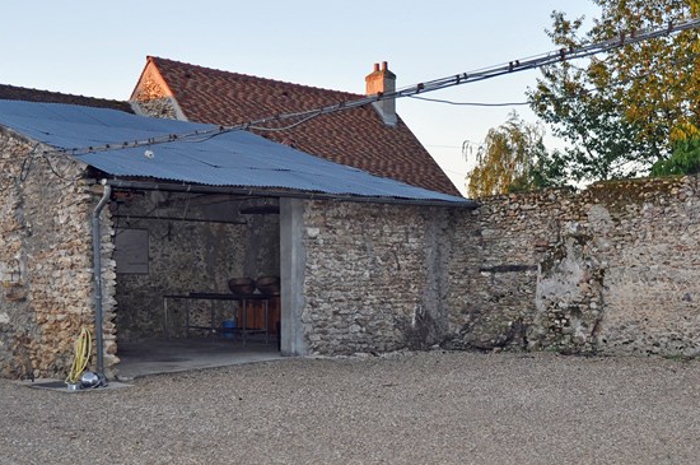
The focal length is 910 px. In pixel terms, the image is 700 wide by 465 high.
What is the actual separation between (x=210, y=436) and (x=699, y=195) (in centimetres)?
843

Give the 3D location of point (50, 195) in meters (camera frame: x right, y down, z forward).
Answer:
(-4.02, -0.49, 12.49)

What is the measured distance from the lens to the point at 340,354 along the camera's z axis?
47.0 feet

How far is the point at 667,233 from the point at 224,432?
26.2ft

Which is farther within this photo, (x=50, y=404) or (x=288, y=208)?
(x=288, y=208)

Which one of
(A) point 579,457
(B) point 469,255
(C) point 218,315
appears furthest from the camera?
(C) point 218,315

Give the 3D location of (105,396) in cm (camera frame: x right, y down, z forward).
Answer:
(-284, 191, 1066)

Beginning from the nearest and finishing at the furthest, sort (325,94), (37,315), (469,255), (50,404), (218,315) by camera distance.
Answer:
(50,404)
(37,315)
(469,255)
(218,315)
(325,94)

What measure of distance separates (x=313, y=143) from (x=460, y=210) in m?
4.92

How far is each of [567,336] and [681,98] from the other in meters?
9.58

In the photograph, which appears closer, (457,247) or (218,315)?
(457,247)

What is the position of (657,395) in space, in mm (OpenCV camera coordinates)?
(3452, 1828, 10019)

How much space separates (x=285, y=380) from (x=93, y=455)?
4.57 m

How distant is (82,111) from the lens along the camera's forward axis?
16891 millimetres

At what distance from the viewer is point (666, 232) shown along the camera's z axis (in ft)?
43.9

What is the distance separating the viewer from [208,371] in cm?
1271

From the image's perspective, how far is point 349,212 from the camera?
1447 centimetres

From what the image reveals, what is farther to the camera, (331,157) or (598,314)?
(331,157)

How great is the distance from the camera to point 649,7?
2283 centimetres

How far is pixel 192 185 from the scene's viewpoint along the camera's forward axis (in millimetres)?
11857

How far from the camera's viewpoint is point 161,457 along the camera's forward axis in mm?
7123

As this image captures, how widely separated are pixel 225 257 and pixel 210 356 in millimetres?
5042

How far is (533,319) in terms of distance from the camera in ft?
48.9
